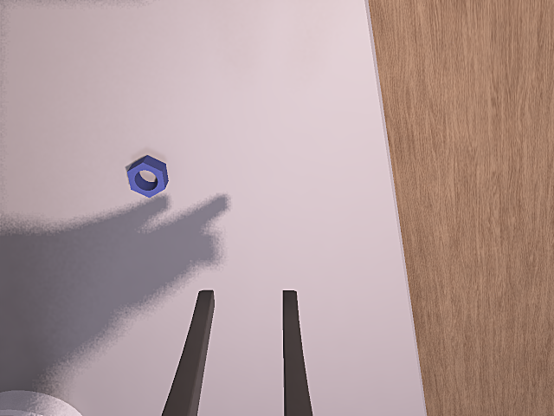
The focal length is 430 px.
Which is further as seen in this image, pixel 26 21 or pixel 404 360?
pixel 404 360

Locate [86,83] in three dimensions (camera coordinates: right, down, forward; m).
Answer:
(-0.098, -0.064, 0.222)

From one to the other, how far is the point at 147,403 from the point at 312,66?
0.996 ft

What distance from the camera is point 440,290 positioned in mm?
1501

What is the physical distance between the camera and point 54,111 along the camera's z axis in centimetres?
22.9

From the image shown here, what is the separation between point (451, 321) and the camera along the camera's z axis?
1.581 metres

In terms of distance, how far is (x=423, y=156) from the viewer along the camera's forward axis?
1.232 m

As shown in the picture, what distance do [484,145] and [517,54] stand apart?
24.7 centimetres

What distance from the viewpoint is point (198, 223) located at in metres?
0.267

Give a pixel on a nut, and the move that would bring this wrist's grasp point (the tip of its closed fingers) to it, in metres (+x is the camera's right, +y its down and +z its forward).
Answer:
(144, 184), offset (-0.066, -0.046, 0.092)

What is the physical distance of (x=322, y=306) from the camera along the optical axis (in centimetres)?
30.4

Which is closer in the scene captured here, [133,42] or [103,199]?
[133,42]

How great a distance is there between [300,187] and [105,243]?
13.0cm

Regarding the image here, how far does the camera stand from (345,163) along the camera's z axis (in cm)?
24.6

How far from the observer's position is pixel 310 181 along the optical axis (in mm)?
252

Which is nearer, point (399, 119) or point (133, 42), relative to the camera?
point (133, 42)

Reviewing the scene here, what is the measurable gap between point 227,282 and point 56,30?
0.176 metres

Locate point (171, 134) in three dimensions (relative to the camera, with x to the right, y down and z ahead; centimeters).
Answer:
(-5.8, -4.0, 23.6)
